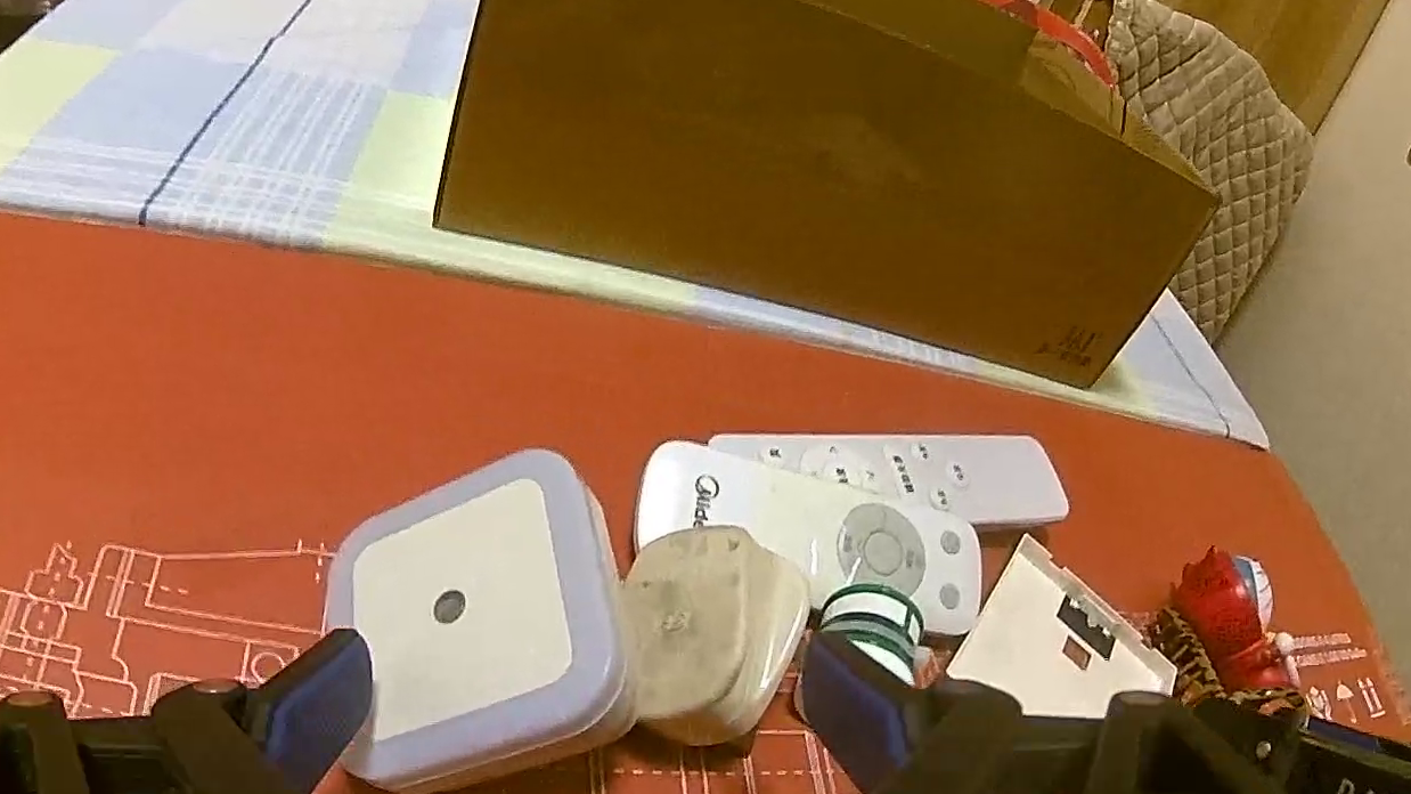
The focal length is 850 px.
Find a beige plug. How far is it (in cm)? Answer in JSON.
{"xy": [710, 632], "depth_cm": 18.5}
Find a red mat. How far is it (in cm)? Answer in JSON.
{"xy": [157, 398], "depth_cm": 23.3}
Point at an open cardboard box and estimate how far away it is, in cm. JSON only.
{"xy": [784, 136], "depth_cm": 29.3}
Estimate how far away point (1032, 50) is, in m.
0.449
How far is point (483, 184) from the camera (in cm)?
31.0
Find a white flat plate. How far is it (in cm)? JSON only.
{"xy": [1058, 638], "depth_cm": 26.7}
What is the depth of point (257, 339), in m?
0.261
